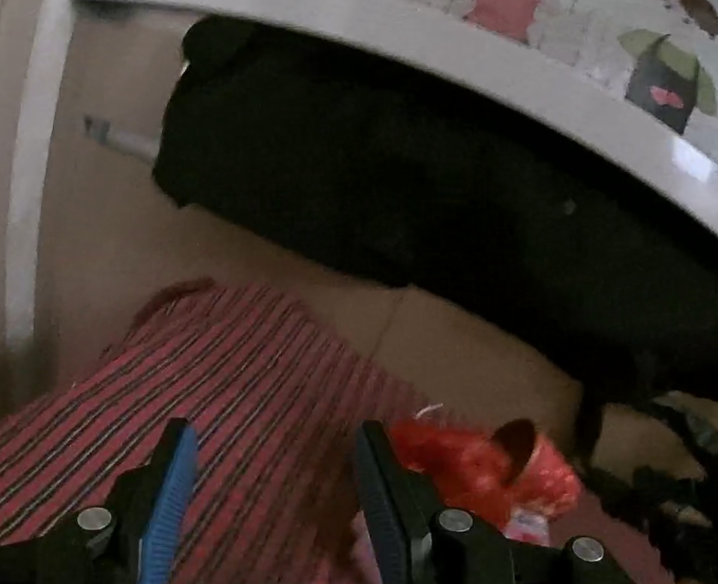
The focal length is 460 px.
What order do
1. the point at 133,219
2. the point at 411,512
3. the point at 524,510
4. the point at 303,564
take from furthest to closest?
the point at 133,219 > the point at 524,510 > the point at 303,564 > the point at 411,512

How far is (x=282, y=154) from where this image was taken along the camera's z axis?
38.8cm

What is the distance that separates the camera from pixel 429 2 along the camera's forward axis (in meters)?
0.83

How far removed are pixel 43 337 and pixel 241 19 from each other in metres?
0.58

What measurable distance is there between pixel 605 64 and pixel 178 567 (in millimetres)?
1044

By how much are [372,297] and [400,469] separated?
35.6cm

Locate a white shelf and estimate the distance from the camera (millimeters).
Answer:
[420, 28], 338 millimeters

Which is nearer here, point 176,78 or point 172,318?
point 172,318

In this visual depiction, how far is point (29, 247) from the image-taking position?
1.763 feet

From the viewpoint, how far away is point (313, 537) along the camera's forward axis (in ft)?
0.84

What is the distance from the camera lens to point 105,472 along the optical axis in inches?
9.04

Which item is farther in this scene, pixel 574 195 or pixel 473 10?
pixel 473 10

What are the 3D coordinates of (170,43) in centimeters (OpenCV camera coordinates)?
(-19.3, -27.6, 42.1)

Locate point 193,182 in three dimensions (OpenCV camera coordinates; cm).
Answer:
(-14.7, -10.1, 39.3)

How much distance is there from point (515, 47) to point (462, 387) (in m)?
0.32

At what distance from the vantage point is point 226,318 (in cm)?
40.3

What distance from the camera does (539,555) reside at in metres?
0.07

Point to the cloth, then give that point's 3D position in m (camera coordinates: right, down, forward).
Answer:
(121,402), at (-0.162, 0.077, 0.281)

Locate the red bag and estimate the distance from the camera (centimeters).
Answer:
(465,455), 26.8 centimeters

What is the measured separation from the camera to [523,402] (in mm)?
436

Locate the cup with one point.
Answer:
(522, 447)
